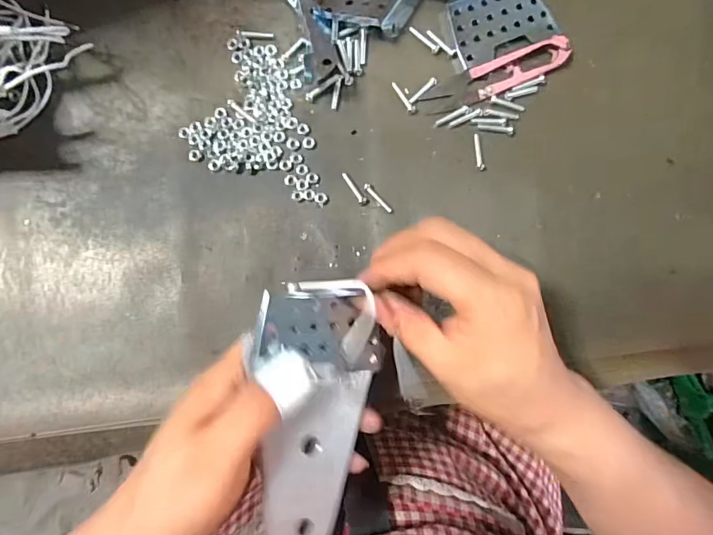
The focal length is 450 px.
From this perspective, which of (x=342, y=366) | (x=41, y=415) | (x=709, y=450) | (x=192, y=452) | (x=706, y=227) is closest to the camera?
(x=192, y=452)

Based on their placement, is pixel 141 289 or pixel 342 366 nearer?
pixel 342 366

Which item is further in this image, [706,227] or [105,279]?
[706,227]

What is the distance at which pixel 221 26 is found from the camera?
283mm

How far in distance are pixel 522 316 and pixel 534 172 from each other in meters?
0.141

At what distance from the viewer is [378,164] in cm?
28.5

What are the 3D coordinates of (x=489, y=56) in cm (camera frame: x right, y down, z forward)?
(8.6, -13.6, 29.3)

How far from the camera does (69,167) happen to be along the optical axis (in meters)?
0.269

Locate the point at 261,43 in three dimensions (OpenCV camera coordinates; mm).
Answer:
(-59, -139, 282)

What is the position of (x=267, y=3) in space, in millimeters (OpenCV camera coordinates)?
(-56, -166, 286)

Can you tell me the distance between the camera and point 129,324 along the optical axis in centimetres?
26.4

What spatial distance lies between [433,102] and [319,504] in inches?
9.46

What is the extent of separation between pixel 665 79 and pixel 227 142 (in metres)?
0.296

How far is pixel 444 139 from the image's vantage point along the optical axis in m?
0.289

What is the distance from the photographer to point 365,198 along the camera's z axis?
11.07 inches

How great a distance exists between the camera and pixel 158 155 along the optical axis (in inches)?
10.78

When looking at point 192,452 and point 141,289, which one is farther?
point 141,289

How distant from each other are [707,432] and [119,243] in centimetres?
105.5

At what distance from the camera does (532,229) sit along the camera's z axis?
290 millimetres

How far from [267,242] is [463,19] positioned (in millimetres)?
191

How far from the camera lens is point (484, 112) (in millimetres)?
291

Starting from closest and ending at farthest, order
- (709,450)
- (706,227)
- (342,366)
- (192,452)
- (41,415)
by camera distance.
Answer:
1. (192,452)
2. (342,366)
3. (41,415)
4. (706,227)
5. (709,450)

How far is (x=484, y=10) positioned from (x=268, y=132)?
16.2cm
